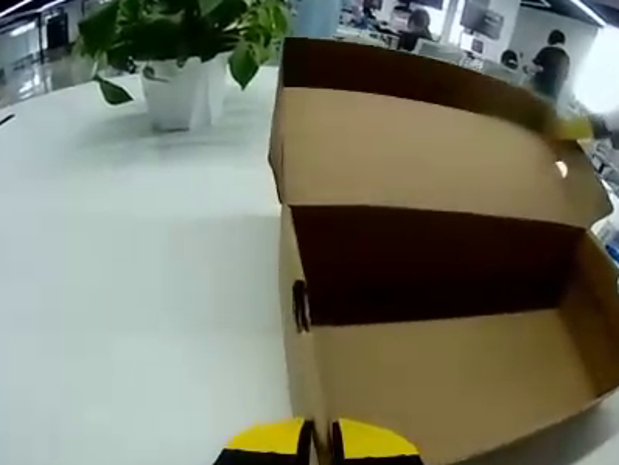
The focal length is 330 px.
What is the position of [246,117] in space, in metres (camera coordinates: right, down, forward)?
(-0.115, -0.211, 0.565)

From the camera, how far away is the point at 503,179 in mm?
242

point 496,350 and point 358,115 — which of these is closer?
point 496,350

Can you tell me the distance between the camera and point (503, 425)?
167 millimetres

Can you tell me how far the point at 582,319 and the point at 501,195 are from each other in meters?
0.154

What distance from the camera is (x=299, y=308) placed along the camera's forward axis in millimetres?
137

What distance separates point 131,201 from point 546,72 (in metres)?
3.725

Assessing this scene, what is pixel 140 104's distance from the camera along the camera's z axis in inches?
24.22

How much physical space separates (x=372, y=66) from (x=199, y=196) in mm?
229

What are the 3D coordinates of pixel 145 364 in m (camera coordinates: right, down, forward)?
(-0.117, 0.089, 0.196)

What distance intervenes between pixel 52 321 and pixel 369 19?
18.622 ft

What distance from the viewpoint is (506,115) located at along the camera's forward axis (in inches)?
11.70

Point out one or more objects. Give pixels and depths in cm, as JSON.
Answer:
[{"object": "potted green plant", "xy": [176, 19], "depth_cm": 33.3}, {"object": "hinged lid", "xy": [433, 151], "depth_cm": 24.6}, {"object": "white table", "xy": [45, 314], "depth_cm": 21.0}, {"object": "open brown cardboard shoe box", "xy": [464, 363], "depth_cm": 20.7}]

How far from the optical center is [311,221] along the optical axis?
0.657ft

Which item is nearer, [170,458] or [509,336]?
[170,458]

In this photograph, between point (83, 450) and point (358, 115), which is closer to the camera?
point (83, 450)

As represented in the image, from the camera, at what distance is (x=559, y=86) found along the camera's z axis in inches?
95.74

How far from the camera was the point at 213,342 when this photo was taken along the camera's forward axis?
8.60 inches
